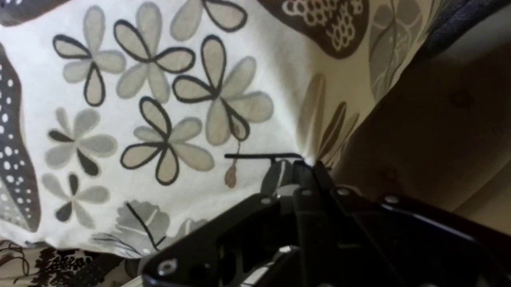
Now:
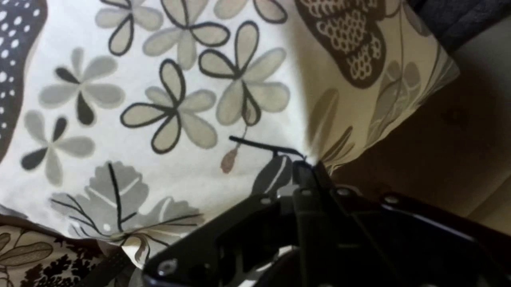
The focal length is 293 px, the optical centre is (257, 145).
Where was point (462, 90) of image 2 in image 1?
[469, 73]
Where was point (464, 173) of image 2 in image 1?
[468, 156]
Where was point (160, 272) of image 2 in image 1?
on the gripper
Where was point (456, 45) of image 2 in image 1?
[463, 28]
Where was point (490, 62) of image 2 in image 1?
[496, 45]
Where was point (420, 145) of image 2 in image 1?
[426, 128]
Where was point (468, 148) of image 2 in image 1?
[473, 131]
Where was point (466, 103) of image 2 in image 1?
[472, 85]
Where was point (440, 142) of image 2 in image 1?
[446, 125]
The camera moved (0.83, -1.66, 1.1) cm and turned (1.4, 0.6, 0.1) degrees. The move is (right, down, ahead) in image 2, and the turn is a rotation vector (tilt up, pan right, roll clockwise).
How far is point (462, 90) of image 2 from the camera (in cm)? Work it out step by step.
Same point in image 1: (469, 73)
Lens distortion: small
Without the rotation = (469, 73) rotated by (-1.4, -0.6, -0.1) degrees = (463, 81)
Shift in y = 81 - 90 = -9 px, too small to triangulate
Depth ≈ 44.3 cm
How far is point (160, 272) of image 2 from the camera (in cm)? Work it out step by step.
Same point in image 1: it moves with the camera, so can't triangulate
Depth ≈ 8.3 cm
